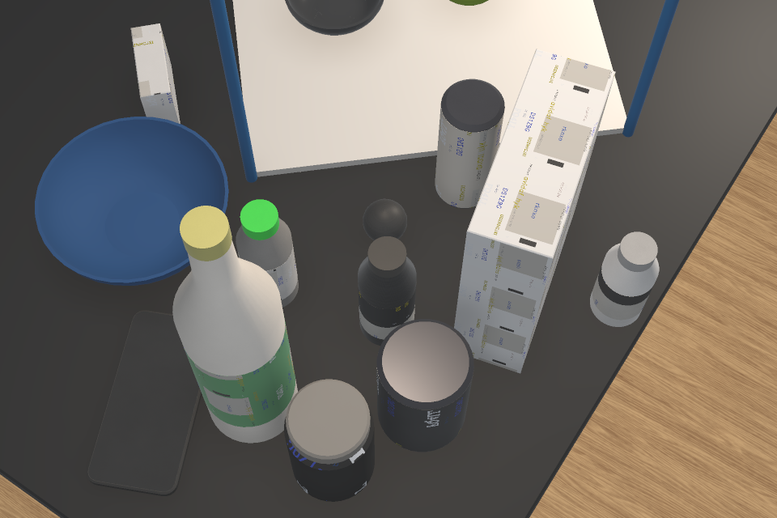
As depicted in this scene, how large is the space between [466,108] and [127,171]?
1.080 feet

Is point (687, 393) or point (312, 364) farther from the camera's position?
point (687, 393)

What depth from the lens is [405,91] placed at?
1.109 metres

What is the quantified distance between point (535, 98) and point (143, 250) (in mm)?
390

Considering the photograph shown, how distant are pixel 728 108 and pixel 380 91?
0.337 m

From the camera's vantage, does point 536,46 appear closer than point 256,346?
No

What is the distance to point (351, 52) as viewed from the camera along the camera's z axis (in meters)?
1.130

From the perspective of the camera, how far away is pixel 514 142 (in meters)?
0.837

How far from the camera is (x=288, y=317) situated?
3.305 ft

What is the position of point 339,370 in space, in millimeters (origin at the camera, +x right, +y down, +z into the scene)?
(-42, 95, 985)

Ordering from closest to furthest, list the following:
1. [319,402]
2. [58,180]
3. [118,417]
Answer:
[319,402] → [118,417] → [58,180]

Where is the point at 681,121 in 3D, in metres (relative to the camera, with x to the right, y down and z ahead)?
(0.281, -0.132, 1.104)

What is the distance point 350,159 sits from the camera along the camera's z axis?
42.22 inches

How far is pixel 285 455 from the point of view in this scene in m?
0.950

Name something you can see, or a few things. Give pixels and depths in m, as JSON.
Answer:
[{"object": "bottle", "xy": [385, 289], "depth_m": 0.907}]

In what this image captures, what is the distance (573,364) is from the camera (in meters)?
0.988

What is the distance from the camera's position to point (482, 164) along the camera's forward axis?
3.254ft

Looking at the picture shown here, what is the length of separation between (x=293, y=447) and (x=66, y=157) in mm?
362
